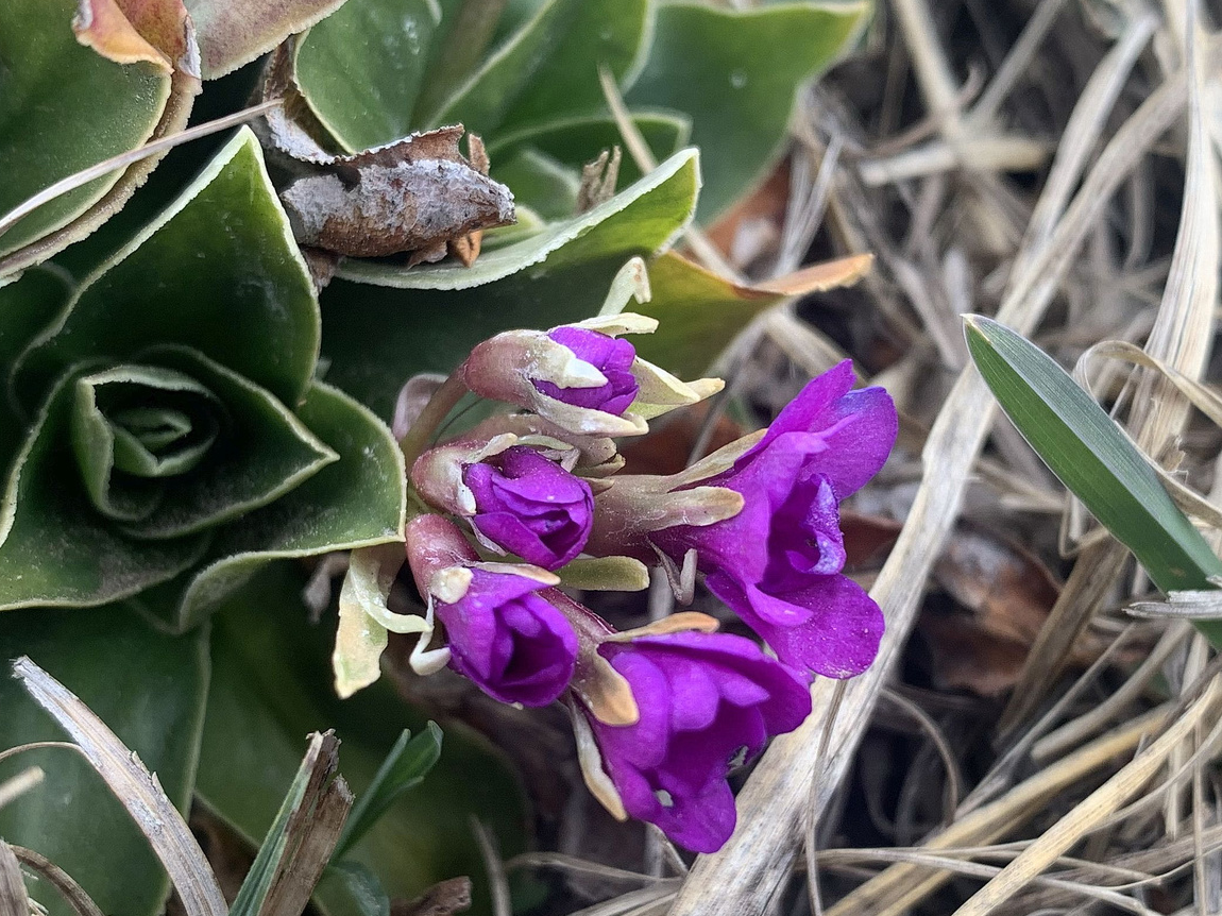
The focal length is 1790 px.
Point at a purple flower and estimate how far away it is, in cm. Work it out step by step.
Position in the image: (799, 525)
Opposite edges: (779, 657), (829, 371)
Span in the image = √((829 - 779)² + (657 - 371)²) = 290 px
Actual span ≈ 2.0 cm
Depth = focal length × actual span / span in the image = 1790 × 2.0 / 290 = 12.3 cm
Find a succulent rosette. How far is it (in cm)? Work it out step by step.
Position in the image: (184, 422)
Opposite edges: (90, 604), (283, 215)
Span in the image = √((283 - 90)² + (604 - 215)²) = 434 px
Actual span ≈ 3.4 cm
Depth = focal length × actual span / span in the image = 1790 × 3.4 / 434 = 14.0 cm
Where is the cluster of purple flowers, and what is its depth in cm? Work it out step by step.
Position in the image: (673, 524)
Opposite edges: (456, 376), (800, 721)
Span in the image = √((800 - 456)² + (721 - 376)²) = 487 px
Actual span ≈ 3.4 cm
Depth = focal length × actual span / span in the image = 1790 × 3.4 / 487 = 12.5 cm
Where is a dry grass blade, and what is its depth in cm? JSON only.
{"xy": [136, 798], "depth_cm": 13.1}
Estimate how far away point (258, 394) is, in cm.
14.1
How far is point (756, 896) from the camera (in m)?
0.146
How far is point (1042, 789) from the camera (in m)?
0.162
